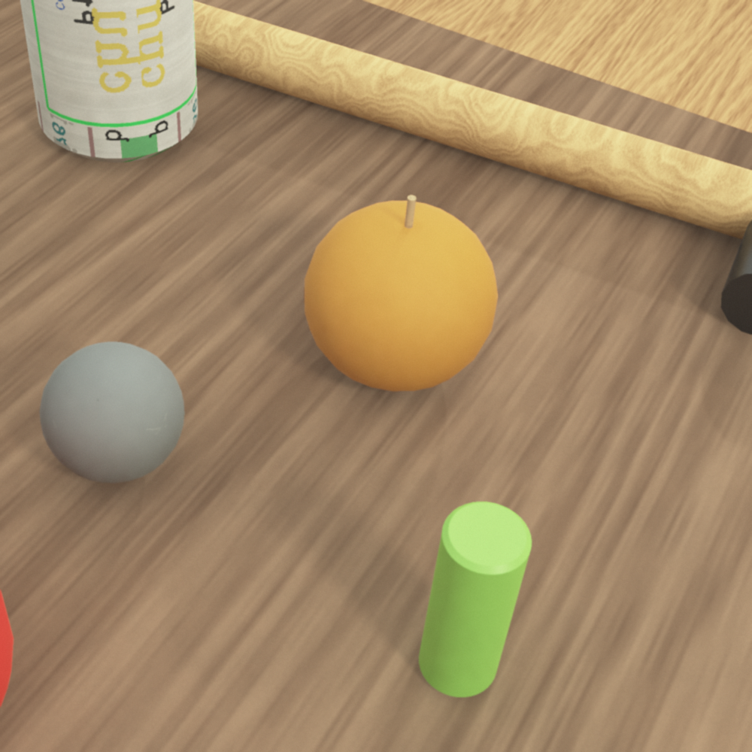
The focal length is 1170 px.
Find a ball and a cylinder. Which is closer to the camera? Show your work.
Ball: at (112, 412), depth: about 31.0 cm
Cylinder: at (473, 597), depth: about 26.4 cm
Depths: 26.4 < 31.0
Closer to the camera: cylinder
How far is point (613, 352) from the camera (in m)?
0.392
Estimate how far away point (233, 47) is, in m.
0.475
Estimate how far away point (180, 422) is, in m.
0.327
